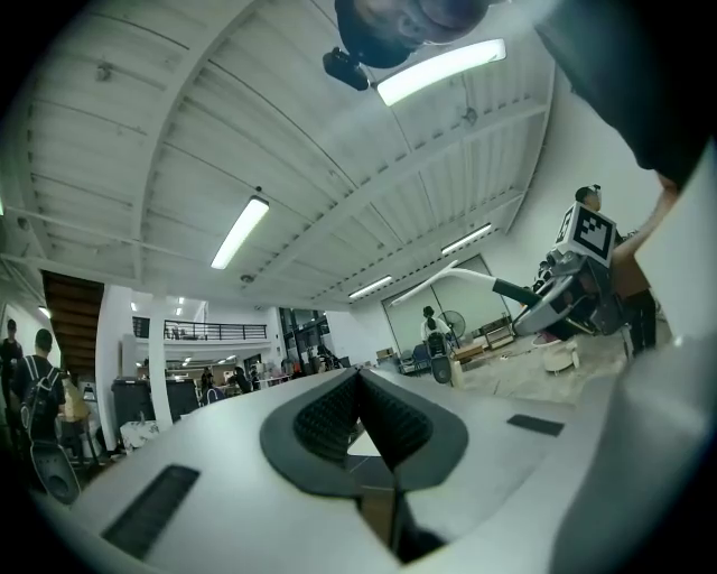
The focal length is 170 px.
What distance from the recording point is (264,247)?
88.80 inches

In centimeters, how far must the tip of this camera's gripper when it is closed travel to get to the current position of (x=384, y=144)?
197.6

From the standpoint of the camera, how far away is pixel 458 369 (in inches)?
102.11

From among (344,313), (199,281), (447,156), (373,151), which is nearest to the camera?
(373,151)

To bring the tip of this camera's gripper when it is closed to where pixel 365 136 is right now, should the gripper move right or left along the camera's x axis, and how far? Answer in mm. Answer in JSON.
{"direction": "right", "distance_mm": 63}

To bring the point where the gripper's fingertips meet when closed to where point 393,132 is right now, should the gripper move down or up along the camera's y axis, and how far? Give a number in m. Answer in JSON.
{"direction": "up", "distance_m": 1.543}

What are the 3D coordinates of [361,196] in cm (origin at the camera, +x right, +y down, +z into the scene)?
(3.6, -104.1, 182.6)

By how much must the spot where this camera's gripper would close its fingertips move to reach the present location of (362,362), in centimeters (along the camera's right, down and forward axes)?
(13.1, 246.0, 518.3)

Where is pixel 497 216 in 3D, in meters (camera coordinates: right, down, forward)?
(3.478, -1.735, 3.333)

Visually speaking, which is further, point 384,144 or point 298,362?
point 298,362

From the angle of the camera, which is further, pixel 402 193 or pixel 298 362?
pixel 298 362

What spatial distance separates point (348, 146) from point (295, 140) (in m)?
0.501

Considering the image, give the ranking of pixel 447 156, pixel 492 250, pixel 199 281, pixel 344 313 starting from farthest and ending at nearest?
1. pixel 344 313
2. pixel 492 250
3. pixel 199 281
4. pixel 447 156

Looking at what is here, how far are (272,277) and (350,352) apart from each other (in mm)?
3912

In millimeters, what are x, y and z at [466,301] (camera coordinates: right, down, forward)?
(3182, 427, 4470)

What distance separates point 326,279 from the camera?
3.842 metres

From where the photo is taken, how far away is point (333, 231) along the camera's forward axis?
7.944 ft

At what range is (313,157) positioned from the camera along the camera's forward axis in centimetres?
134.2

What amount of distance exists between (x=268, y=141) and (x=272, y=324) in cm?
706.7

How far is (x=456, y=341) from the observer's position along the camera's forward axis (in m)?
4.100

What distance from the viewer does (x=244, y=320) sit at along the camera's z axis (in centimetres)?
655.6

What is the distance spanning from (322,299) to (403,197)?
352.1 cm

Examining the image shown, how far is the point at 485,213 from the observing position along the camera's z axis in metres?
2.744

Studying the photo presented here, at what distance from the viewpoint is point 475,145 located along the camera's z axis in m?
1.504

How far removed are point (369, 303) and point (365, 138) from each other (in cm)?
471.7

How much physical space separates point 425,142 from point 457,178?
3.072 feet

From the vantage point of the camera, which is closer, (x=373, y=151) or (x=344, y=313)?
(x=373, y=151)
